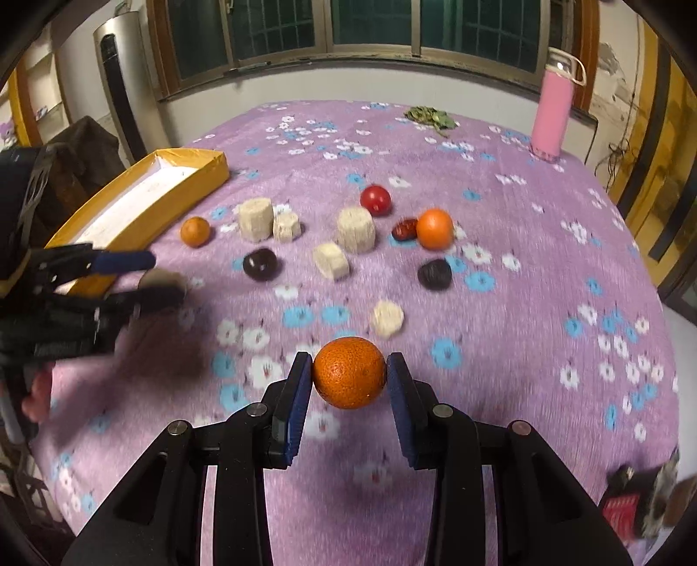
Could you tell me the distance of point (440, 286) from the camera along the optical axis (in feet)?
0.609

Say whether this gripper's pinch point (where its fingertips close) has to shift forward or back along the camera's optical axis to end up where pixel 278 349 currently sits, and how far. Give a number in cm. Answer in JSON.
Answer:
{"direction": "forward", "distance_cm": 4.0}

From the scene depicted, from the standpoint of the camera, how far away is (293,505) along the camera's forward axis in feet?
0.354

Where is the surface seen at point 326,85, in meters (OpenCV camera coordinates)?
(-0.101, -1.032, 1.053)

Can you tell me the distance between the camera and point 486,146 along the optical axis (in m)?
0.381

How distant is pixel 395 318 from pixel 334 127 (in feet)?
1.384

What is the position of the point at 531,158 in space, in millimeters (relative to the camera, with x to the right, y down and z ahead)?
(349, -249, 369)

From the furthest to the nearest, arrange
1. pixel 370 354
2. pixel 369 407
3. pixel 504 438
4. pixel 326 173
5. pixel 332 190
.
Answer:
pixel 326 173 > pixel 332 190 > pixel 369 407 > pixel 370 354 > pixel 504 438

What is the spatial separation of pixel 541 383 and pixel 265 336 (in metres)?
0.196

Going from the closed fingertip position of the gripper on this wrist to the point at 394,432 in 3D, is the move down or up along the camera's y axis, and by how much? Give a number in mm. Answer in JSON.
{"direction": "down", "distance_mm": 43}

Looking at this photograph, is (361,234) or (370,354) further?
(361,234)

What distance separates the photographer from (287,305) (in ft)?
0.625

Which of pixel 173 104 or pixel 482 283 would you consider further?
pixel 173 104

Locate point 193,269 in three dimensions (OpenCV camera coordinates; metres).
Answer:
(-0.143, -0.020, 0.221)

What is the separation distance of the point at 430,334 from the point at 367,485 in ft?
0.342

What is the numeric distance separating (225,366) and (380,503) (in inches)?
5.07

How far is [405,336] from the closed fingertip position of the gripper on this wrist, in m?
0.057

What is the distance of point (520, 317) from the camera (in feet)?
0.569

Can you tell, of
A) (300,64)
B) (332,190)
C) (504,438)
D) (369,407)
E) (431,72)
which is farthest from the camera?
(300,64)

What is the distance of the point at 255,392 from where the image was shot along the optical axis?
5.95 inches

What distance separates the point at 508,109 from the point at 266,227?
1.249 meters

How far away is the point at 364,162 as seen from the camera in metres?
0.325

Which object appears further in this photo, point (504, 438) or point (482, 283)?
point (482, 283)

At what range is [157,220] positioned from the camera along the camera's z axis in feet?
0.819

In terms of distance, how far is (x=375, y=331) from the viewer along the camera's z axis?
0.574 feet

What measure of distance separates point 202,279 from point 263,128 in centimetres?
40.9

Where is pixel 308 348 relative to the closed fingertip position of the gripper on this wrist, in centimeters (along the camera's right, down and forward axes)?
(-2.6, 0.1, 4.0)
